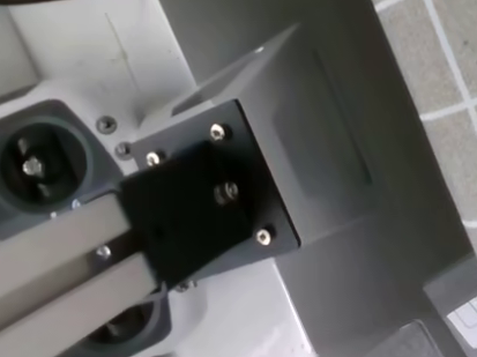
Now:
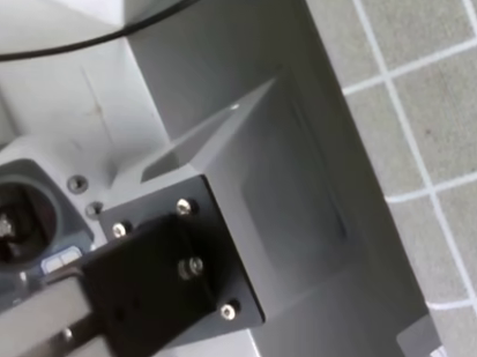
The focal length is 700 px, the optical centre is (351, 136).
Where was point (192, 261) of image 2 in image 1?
[227, 186]
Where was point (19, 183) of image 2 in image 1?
[47, 124]
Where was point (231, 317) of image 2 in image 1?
[267, 242]
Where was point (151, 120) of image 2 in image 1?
[177, 64]
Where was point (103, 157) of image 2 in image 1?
[130, 101]
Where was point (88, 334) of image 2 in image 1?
[127, 250]
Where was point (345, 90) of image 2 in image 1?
[379, 6]
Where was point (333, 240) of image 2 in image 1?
[360, 185]
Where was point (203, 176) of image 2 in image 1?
[237, 100]
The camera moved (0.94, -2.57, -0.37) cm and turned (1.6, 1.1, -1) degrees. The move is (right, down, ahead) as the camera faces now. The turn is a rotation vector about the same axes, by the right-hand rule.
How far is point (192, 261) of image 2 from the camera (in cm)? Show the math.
Same point in image 1: (227, 186)
Lens distortion: small
With the camera's turn undone = (227, 186) rotated by (-1.6, -1.1, 1) degrees = (212, 204)
Shift in y = 204 - 261 = -57 px
Pixels from centre = 204 - 136 = 68 px
Depth = (focal length · move down - pixels from centre · move ahead) / shift = (700 · (-2.57) - 68 · (-0.37)) / (-57) = (-1799 - (-25.16)) / (-57) = -1773.84 / (-57) = 31.1 cm
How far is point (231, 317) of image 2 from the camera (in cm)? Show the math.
Same point in image 1: (267, 242)
Lens distortion: small
With the camera's turn undone = (267, 242) rotated by (-1.6, -1.1, 1) degrees = (251, 261)
Shift in y = 261 - 317 = -56 px
Pixels from centre = 261 - 136 = 125 px
Depth = (focal length · move down - pixels from centre · move ahead) / shift = (700 · (-2.57) - 125 · (-0.37)) / (-56) = (-1799 - (-46.25)) / (-56) = -1752.75 / (-56) = 31.3 cm
